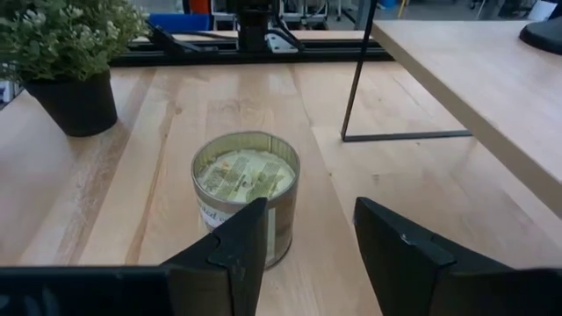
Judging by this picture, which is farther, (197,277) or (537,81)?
(537,81)

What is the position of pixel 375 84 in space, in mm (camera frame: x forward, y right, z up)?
(495, 163, 133)

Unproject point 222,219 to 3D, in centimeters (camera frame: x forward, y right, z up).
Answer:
(18.5, -3.9, -3.8)

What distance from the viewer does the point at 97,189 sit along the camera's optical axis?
292mm

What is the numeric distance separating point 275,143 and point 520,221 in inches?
10.32

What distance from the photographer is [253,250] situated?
79mm

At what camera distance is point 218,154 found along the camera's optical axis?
226mm

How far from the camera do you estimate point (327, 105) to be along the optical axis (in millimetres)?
436

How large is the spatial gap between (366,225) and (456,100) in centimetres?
12.2

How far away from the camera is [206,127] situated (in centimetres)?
38.1

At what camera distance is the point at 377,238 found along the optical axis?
85 mm

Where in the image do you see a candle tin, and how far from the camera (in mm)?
(246, 190), 205 mm

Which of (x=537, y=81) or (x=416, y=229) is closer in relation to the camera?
(x=416, y=229)

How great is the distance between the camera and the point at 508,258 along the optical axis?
9.88 inches

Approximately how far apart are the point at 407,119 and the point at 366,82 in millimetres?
118

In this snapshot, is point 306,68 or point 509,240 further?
point 306,68

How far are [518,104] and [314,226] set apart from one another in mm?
178

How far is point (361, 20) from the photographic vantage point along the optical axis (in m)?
2.333
